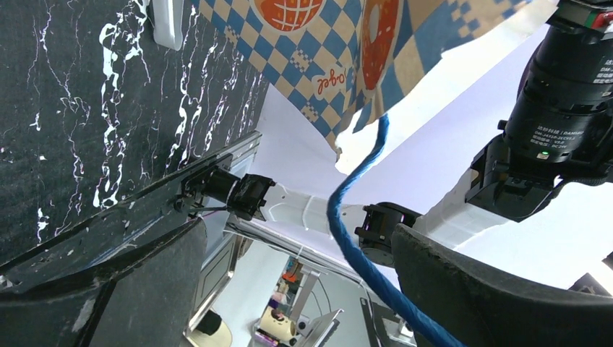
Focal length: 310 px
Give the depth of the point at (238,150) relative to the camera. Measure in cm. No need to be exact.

78 cm

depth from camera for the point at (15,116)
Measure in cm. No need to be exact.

23 cm

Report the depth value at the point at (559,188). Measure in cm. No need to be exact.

27 cm

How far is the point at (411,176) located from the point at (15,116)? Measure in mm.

803 mm

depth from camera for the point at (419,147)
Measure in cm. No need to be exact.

81 cm

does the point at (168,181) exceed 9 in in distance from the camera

Yes

